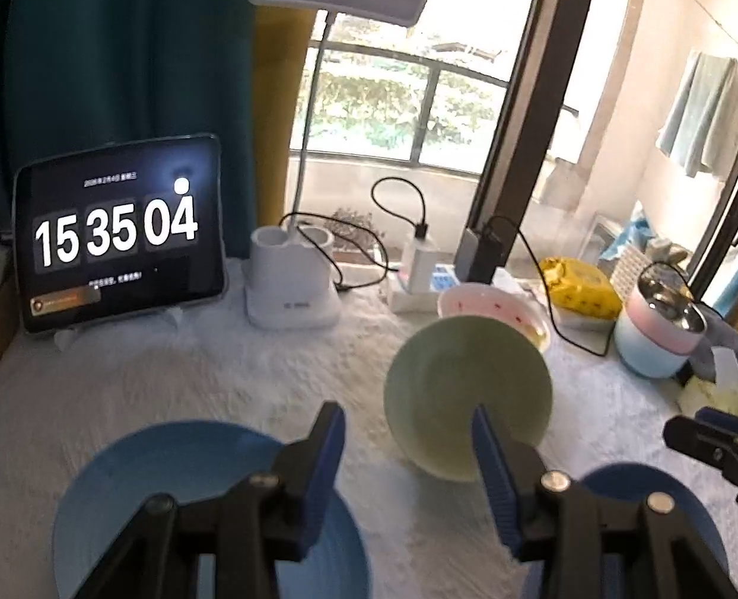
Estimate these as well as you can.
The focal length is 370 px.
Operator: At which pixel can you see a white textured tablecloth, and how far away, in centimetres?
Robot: (231, 391), 28.7 centimeters
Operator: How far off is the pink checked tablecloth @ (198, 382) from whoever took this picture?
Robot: This image doesn't seem to have a pink checked tablecloth in it.
